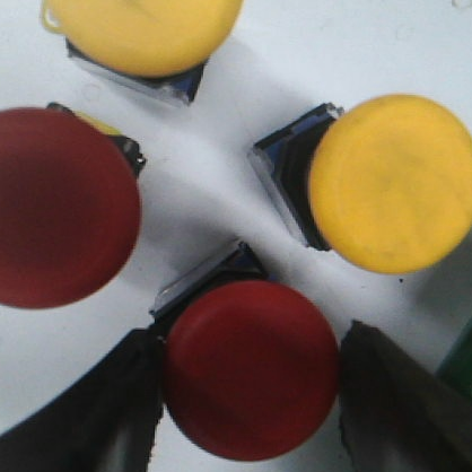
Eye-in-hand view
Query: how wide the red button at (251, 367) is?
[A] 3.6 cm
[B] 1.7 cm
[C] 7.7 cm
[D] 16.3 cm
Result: [A] 3.6 cm
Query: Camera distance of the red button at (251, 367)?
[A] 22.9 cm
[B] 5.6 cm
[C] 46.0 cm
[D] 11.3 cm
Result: [D] 11.3 cm
